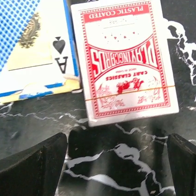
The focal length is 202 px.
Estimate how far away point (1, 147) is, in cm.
16.0
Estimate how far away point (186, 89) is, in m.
0.164
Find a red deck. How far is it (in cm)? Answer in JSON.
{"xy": [126, 60], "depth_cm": 14.4}
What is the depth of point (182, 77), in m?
0.164
